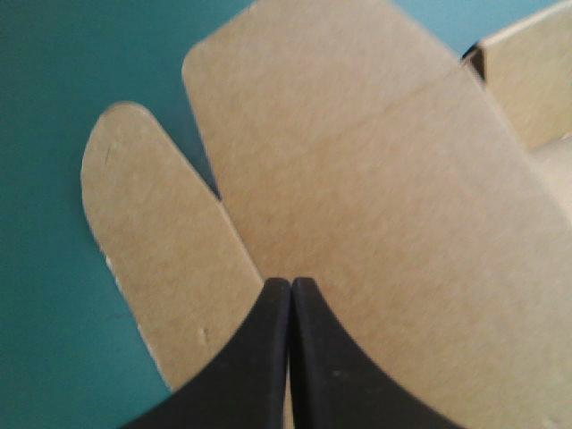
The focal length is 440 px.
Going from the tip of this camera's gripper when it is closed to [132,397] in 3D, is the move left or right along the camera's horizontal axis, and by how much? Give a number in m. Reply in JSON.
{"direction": "left", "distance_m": 0.112}

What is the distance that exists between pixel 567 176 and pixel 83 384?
1.290ft

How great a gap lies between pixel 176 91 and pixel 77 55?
3.28 inches

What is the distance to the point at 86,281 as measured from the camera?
33.2 centimetres

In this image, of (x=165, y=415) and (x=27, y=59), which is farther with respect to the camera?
(x=27, y=59)

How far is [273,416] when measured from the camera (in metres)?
0.061

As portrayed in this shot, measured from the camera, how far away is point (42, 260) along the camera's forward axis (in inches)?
13.12

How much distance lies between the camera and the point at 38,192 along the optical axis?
340mm

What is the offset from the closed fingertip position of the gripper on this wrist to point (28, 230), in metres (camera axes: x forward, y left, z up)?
(0.214, 0.195, 0.005)

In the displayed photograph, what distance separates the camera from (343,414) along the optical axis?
6.2 centimetres

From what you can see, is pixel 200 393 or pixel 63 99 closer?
pixel 200 393

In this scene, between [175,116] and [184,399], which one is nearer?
[184,399]

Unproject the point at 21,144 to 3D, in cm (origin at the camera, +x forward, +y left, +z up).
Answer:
(34.4, 20.4, 3.8)

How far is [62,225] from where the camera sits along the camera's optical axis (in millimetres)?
337

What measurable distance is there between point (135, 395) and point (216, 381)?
0.963ft

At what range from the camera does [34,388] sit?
323 mm

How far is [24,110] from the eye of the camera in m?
0.347

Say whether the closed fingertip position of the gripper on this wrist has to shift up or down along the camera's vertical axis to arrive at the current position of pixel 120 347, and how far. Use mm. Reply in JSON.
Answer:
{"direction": "down", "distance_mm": 81}

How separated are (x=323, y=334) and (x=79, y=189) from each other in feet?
0.991

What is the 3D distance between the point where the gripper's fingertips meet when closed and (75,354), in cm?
26.9

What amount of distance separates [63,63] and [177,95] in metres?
0.093

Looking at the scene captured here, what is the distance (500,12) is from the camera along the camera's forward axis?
36.7cm

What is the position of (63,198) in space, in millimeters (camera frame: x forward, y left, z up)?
(339, 169, -4)

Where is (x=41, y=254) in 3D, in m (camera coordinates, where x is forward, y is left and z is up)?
(0.334, 0.182, -0.045)

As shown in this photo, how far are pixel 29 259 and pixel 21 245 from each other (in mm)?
13
